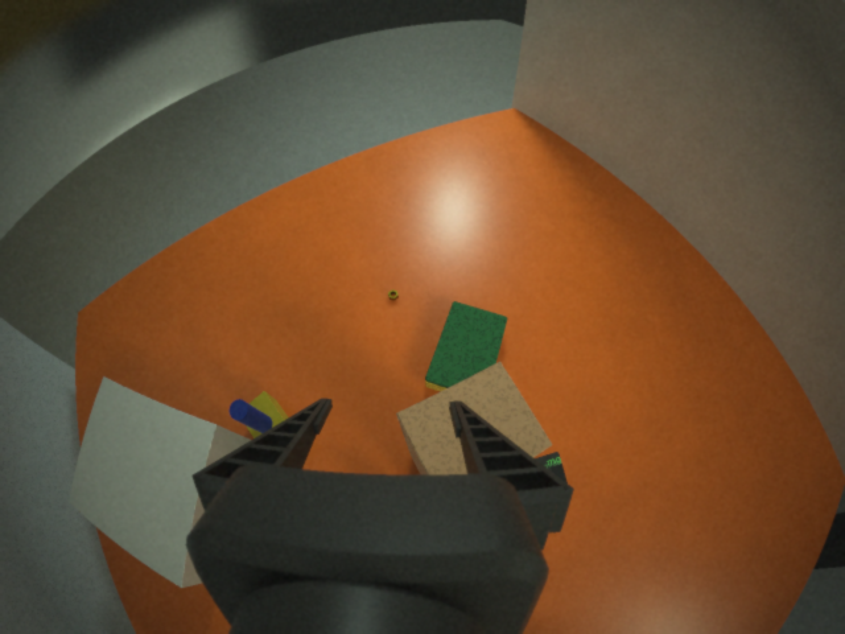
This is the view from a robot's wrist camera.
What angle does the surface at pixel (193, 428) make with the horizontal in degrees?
~0°
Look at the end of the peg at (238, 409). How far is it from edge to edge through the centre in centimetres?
~2.2 cm
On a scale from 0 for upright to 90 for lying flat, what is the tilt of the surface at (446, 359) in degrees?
~90°
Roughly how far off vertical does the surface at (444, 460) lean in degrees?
~90°
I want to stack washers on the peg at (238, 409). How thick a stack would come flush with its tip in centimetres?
~6.2 cm
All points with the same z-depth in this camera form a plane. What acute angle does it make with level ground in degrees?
~30°
